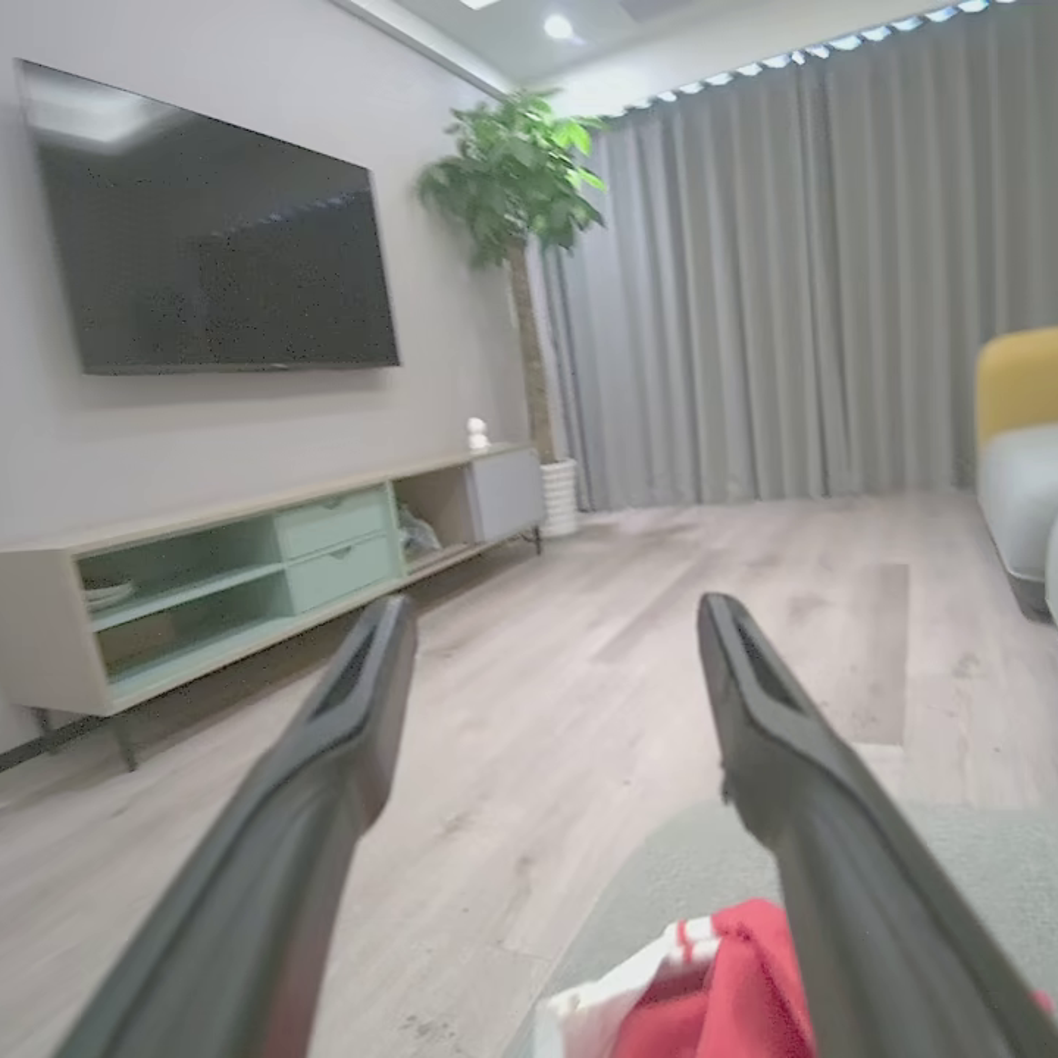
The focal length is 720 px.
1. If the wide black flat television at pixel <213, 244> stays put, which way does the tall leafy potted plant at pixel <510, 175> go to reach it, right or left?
left
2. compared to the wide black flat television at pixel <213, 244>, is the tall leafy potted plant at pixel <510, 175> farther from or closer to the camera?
farther
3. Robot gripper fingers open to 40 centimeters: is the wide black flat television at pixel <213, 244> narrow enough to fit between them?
no
